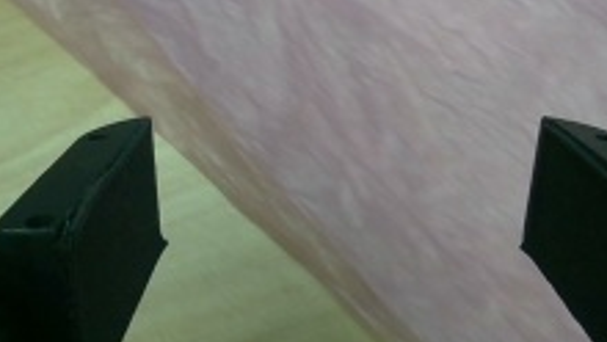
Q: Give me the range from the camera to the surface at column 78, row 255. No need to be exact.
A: 7cm
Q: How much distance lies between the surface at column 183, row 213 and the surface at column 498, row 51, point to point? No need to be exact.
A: 10cm
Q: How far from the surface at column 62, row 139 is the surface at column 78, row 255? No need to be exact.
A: 10cm
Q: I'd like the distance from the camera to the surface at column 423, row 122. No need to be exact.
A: 17cm
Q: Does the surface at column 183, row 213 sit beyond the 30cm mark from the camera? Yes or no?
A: No
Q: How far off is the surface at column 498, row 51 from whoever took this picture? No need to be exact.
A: 18cm
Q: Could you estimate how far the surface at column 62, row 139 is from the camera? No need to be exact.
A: 17cm
